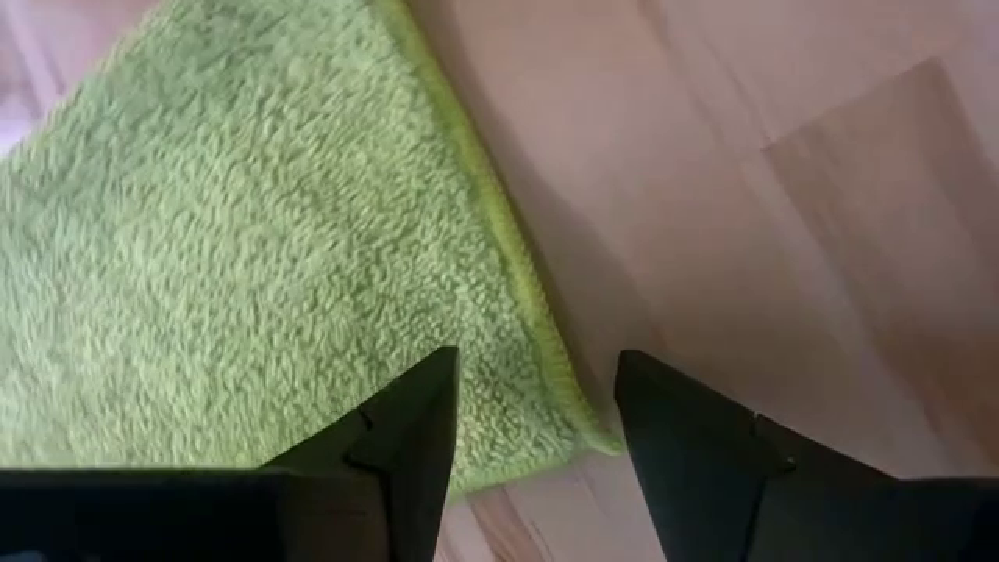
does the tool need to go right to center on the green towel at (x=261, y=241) No.
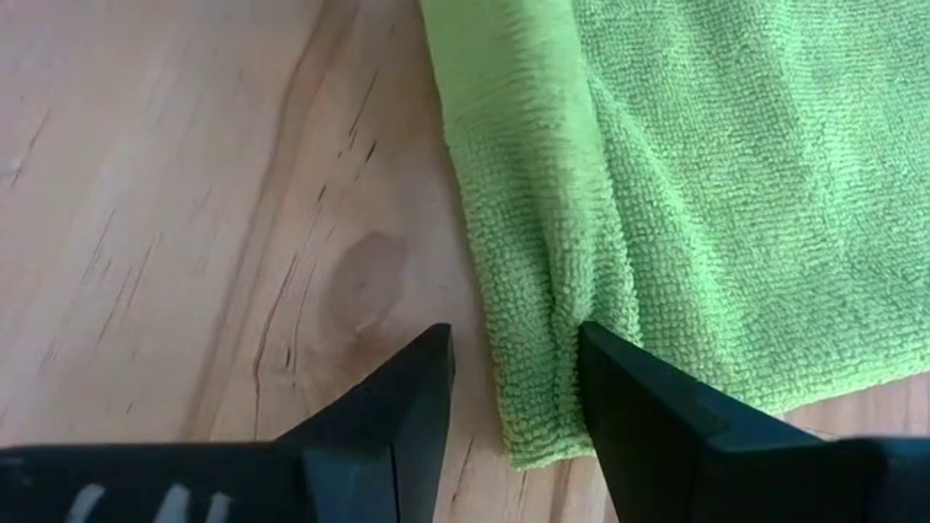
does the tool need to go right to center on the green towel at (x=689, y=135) Yes.
